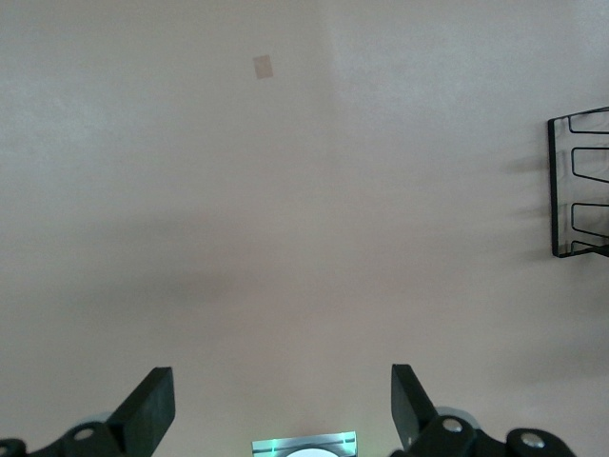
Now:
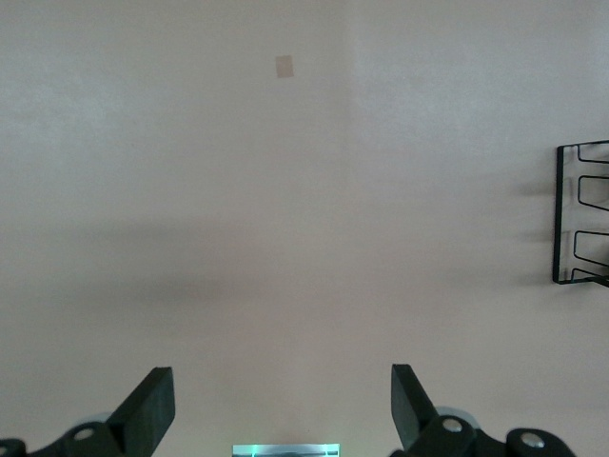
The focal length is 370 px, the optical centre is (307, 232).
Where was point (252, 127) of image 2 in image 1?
[238, 131]
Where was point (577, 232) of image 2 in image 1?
[573, 205]
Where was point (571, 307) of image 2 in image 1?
[573, 279]
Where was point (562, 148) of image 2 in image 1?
[553, 121]
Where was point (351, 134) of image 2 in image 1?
[337, 129]
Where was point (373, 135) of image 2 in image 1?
[359, 127]
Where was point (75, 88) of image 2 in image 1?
[58, 110]
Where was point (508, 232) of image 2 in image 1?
[504, 211]
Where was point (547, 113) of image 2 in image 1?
[535, 87]
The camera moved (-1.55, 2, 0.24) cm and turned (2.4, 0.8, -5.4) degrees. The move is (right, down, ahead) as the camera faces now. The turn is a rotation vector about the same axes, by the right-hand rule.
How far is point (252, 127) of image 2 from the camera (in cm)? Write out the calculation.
In image 1: (238, 131)
Lens distortion: small
Without the rotation = (238, 131) rotated by (-2.4, -0.8, 5.4) degrees = (242, 141)
Parallax in y = 141 − 127 = 14 px
Pixels from centre = 141 − 232 = -91 px
Depth = (focal length × move down − pixels from centre × move ahead) / parallax = (370 × 2 − (-91) × 0.24) / 14 = (740 − (-21.84)) / 14 = 761.84 / 14 = 54.4 cm
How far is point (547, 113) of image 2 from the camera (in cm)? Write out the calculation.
In image 1: (535, 87)
Lens distortion: small
Without the rotation = (535, 87) rotated by (-2.4, -0.8, 5.4) degrees = (536, 127)
Parallax in y = 127 − 113 = 14 px
Pixels from centre = 127 − 232 = -105 px
Depth = (focal length × move down − pixels from centre × move ahead) / parallax = (370 × 2 − (-105) × 0.24) / 14 = (740 − (-25.2)) / 14 = 765.2 / 14 = 54.7 cm
